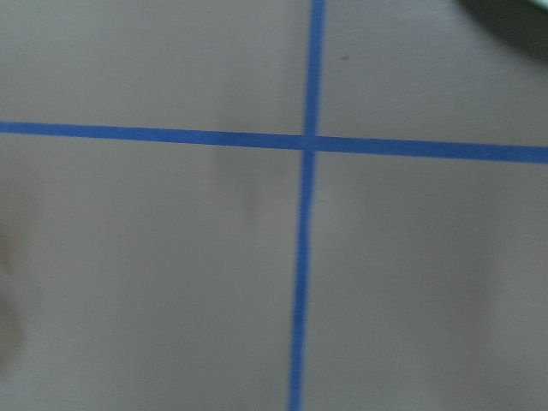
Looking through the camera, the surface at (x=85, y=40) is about 31.9 cm away.
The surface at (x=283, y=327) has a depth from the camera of 28.7 cm.
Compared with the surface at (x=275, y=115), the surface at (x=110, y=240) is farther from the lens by 4.4 cm.
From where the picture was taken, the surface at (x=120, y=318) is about 32.5 cm away.
